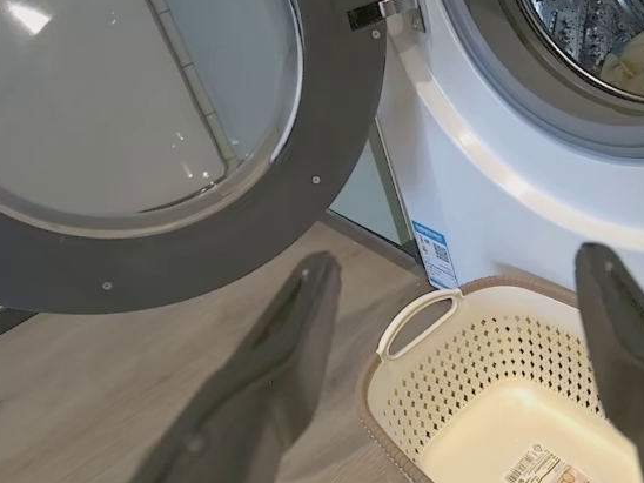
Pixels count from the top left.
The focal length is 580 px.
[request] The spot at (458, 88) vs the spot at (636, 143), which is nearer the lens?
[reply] The spot at (636, 143).
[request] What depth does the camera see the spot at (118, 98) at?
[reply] 0.477 m.
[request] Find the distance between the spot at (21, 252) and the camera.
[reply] 0.491 m.
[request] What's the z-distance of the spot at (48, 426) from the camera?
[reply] 0.916 m.
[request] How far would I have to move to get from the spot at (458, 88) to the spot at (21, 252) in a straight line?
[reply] 0.383 m.
